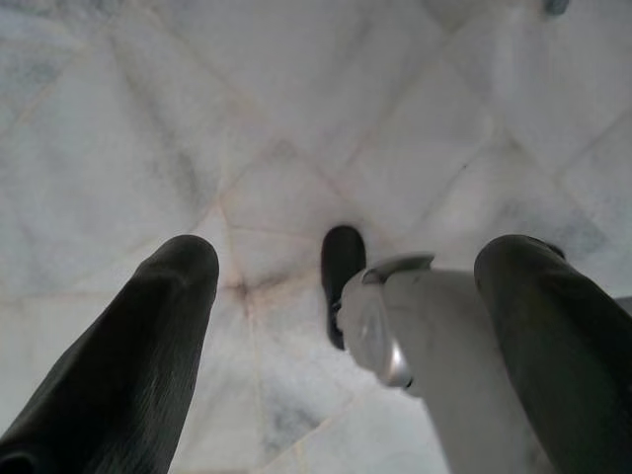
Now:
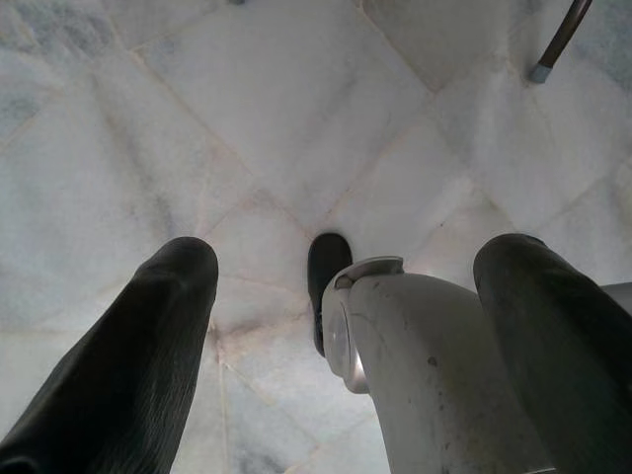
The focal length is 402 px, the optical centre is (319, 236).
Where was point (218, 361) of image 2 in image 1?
[248, 316]
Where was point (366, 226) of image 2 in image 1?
[389, 172]
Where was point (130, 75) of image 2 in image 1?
[147, 33]
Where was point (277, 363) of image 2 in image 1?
[307, 315]
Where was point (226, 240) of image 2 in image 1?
[250, 193]
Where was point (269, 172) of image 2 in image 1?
[288, 122]
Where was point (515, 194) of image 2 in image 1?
[539, 131]
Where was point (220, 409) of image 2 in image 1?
[252, 364]
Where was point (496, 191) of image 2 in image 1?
[519, 129]
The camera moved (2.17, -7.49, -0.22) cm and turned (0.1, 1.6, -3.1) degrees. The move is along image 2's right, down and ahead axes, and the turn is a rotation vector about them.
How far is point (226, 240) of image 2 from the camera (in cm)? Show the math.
In image 1: (250, 193)
Lens distortion: small
With the camera's turn undone = (250, 193) rotated by (-0.1, -1.6, 3.1) degrees = (241, 189)
Shift in y = 189 - 240 = -51 px
Pixels from centre = 189 - 236 = -47 px
Depth = (focal length × move down - pixels from centre × move ahead) / shift = (402 × (-7.49) - (-47) × (-0.22)) / (-51) = (-3010.98 - 10.34) / (-51) = -3021.32 / (-51) = 59.2 cm
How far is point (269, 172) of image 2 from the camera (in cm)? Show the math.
In image 1: (288, 122)
Lens distortion: small
With the camera's turn undone = (288, 122) rotated by (-0.1, -1.6, 3.1) degrees = (283, 121)
Shift in y = 121 - 172 = -51 px
Pixels from centre = 121 - 236 = -115 px
Depth = (focal length × move down - pixels from centre × move ahead) / shift = (402 × (-7.49) - (-115) × (-0.22)) / (-51) = (-3010.98 - 25.3) / (-51) = -3036.28 / (-51) = 59.5 cm
